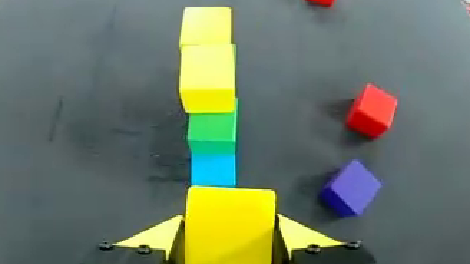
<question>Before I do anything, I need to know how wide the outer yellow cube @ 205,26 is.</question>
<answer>31 mm</answer>
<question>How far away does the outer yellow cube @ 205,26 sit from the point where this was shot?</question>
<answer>183 mm</answer>
